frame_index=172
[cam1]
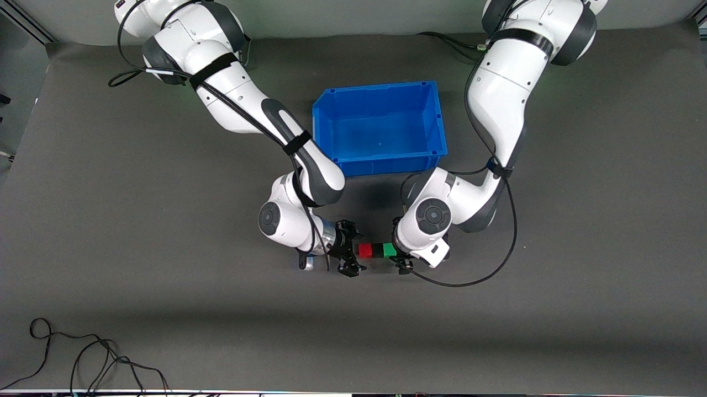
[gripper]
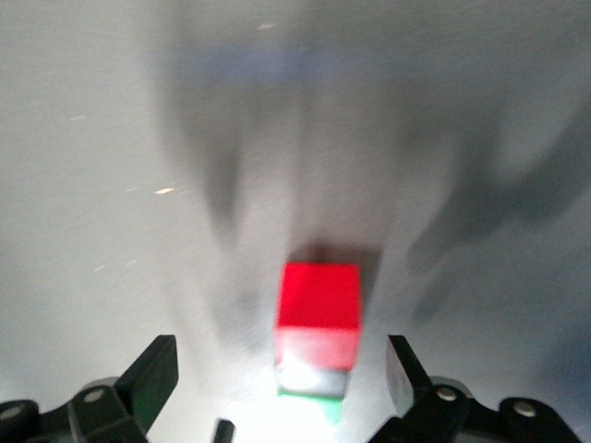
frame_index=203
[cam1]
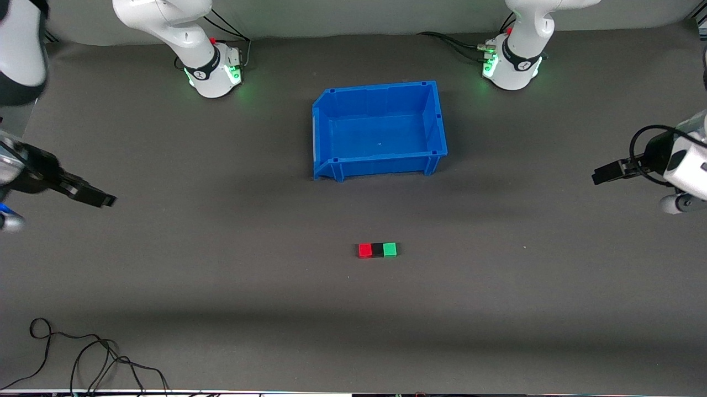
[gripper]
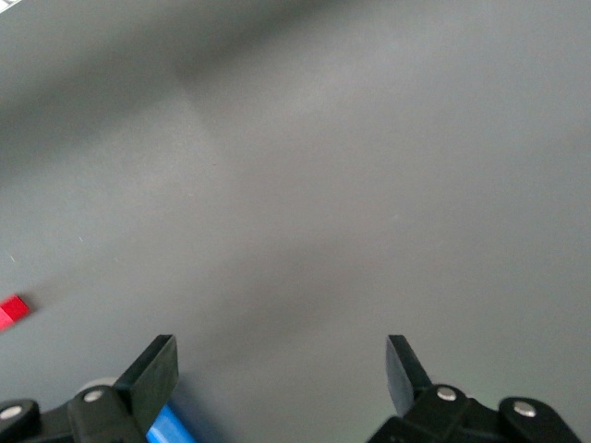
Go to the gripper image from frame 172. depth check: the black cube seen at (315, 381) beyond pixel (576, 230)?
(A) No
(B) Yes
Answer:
B
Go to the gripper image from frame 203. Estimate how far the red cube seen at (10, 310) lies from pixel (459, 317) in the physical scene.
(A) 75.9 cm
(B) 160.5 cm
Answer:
A
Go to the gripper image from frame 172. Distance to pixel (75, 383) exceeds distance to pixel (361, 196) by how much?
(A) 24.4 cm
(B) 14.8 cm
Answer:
B
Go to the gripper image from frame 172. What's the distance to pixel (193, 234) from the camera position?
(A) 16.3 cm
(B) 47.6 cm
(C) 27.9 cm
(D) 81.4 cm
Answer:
A
